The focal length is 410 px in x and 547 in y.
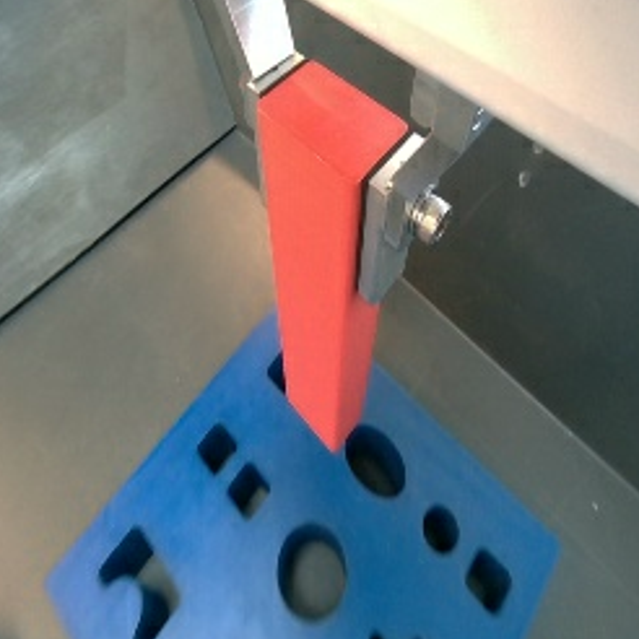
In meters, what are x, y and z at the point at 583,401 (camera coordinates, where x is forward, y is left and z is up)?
(0.313, -0.201, -0.047)

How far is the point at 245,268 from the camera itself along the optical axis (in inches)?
16.00

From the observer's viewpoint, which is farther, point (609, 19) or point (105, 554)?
point (105, 554)

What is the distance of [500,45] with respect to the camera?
2.72 inches

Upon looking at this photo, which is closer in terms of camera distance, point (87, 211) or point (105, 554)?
point (105, 554)

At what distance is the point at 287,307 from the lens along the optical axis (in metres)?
0.170

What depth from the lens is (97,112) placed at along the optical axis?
0.424m

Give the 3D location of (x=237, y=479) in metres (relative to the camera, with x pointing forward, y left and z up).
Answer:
(0.276, 0.056, -0.082)

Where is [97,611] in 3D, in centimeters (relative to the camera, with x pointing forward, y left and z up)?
(23.9, 13.4, -13.2)

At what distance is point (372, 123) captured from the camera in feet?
0.368

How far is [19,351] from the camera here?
373 mm

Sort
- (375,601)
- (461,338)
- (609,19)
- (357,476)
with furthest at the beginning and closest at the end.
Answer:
1. (461,338)
2. (357,476)
3. (375,601)
4. (609,19)

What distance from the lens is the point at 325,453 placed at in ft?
0.907

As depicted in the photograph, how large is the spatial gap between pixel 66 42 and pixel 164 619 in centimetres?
42.5

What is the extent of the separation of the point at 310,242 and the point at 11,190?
40.2 centimetres

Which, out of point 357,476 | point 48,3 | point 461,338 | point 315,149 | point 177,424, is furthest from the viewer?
point 48,3

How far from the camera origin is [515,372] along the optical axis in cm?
34.7

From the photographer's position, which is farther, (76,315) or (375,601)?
(76,315)

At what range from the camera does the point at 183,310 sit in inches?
15.27

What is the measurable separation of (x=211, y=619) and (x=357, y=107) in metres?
0.227

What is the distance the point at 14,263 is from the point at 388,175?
0.430 metres

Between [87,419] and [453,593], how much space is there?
0.995ft

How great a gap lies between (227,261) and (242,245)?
0.83 inches
